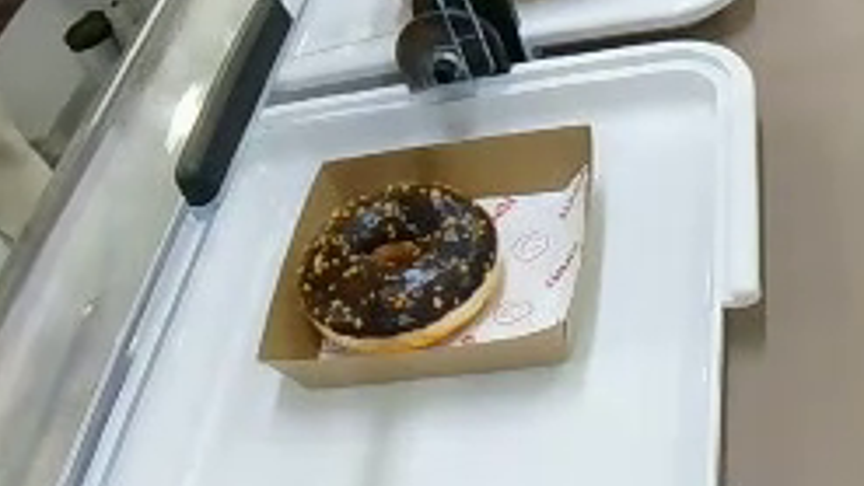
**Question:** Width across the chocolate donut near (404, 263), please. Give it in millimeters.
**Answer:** 91mm

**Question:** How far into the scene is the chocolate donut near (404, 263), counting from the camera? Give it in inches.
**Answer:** 22.1in

